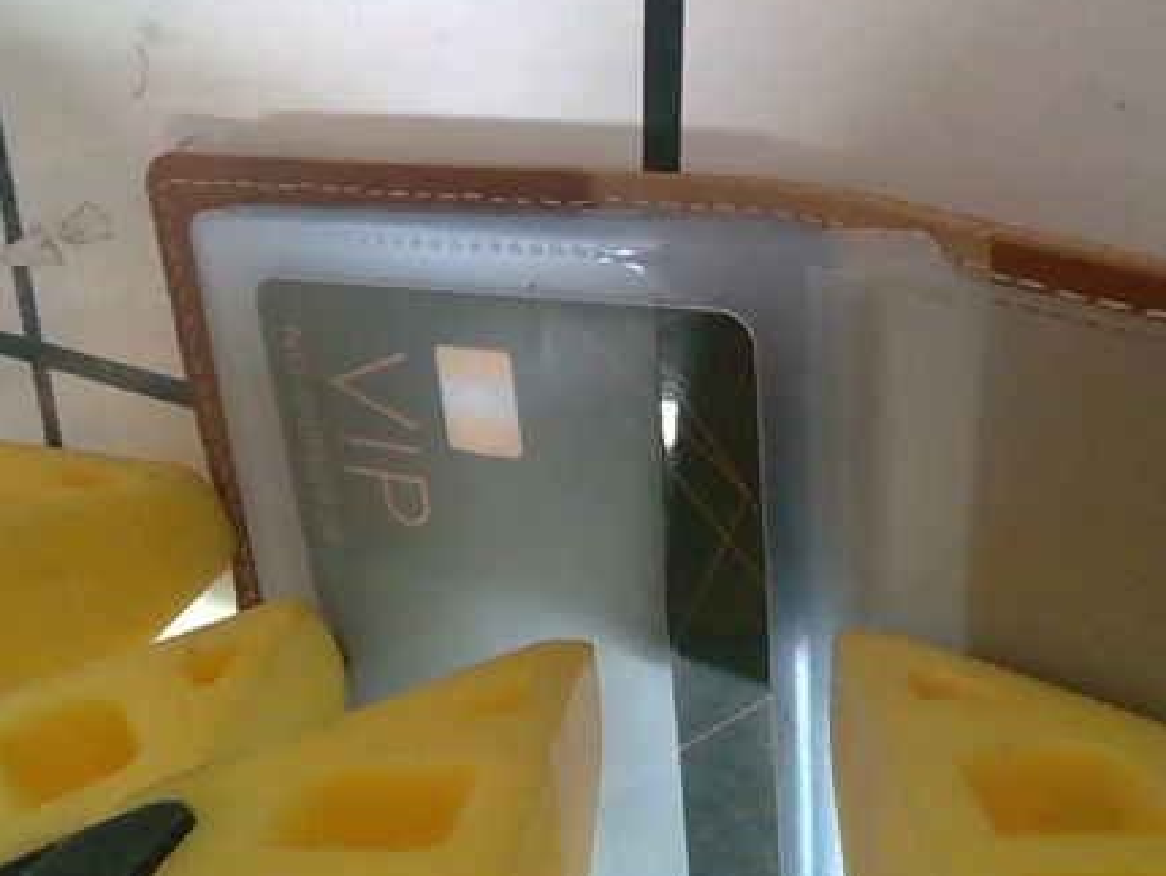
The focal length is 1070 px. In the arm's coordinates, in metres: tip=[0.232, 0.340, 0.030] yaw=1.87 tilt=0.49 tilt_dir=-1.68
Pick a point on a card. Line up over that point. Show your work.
Card: pixel (505, 505)
Where the gripper would land: (760, 633)
Offset right in the picture ≈ -0.028 m
Offset up in the picture ≈ 0.009 m
Picture right, in the arm's axes = (cos(yaw), sin(yaw)) = (cos(1.87), sin(1.87)) = (-0.295, 0.956)
Picture up, in the arm's axes = (-sin(yaw), cos(yaw)) = (-0.956, -0.295)
Move = offset right · picture right + offset up · picture up = -0.028 · (-0.295, 0.956) + 0.009 · (-0.956, -0.295) = (0.000, -0.029) m
New position = tip + move = (0.232, 0.340) + (0.000, -0.029) = (0.232, 0.311) m
Distance to move = √(0.000² + (-0.029)²) = 0.029 m
Lined up already (within 0.02 m)? 0.029 ≥ 0.02, so no
